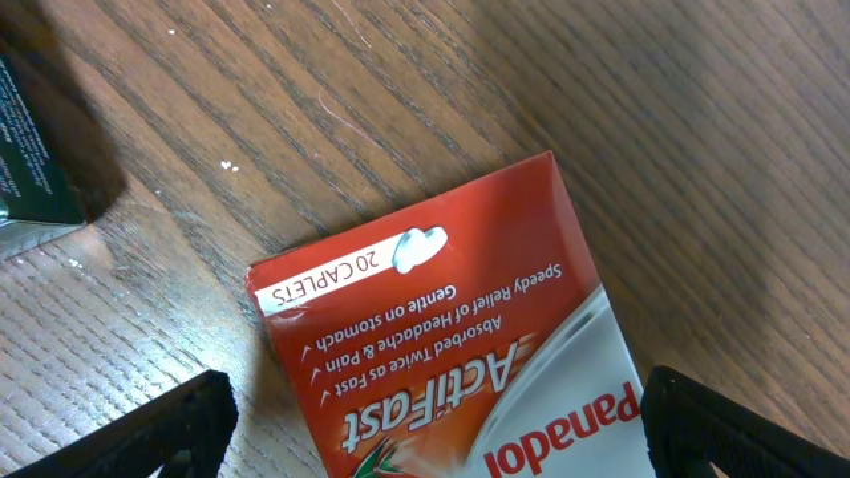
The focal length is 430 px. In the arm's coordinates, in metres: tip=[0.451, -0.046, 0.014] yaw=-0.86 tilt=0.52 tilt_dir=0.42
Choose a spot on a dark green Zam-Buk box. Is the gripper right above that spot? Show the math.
Dark green Zam-Buk box: at (40, 210)
Going straight down, the gripper lands at: (421, 387)
Offset right in the image ~ -0.085 m
Offset up in the image ~ 0.040 m
Image right, in the arm's axes = (cos(yaw), sin(yaw)) = (cos(-0.86), sin(-0.86)) = (0.652, -0.758)
Image up, in the arm's axes = (-sin(yaw), cos(yaw)) = (0.758, 0.652)
Move = offset right * image right + offset up * image up = -0.085 * (0.652, -0.758) + 0.040 * (0.758, 0.652) = (-0.025, 0.091) m
Goal = tip + move = (0.451, -0.046) + (-0.025, 0.091) = (0.426, 0.045) m
Length of the move = sqrt((-0.025)**2 + 0.091**2) = 0.094 m
Lined up (within 0.02 m)? 0.094 >= 0.02, so no
